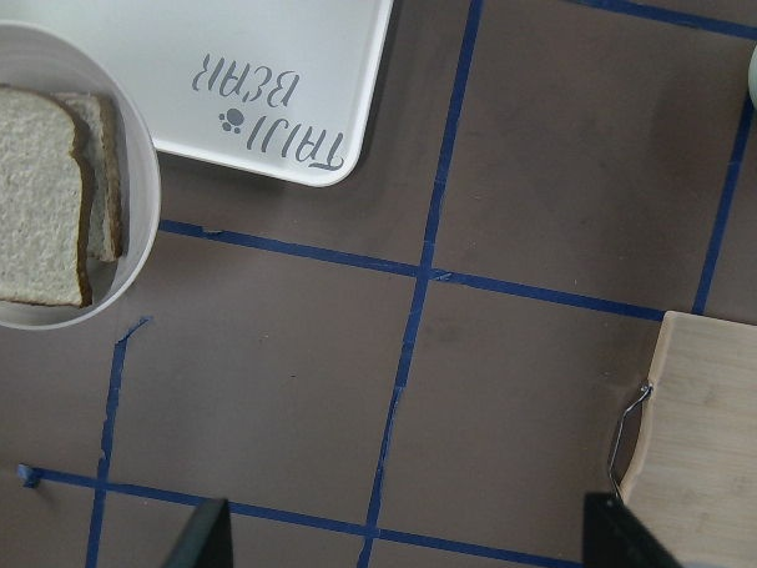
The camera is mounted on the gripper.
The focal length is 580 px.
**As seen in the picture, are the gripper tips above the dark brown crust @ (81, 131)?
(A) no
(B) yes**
(A)

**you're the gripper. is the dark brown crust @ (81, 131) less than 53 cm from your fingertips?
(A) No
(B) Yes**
(B)

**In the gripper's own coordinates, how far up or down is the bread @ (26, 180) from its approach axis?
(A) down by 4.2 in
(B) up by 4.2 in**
(B)

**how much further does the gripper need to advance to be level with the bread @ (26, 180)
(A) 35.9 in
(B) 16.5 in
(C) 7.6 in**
(C)

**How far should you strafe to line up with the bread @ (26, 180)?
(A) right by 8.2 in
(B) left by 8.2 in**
(B)

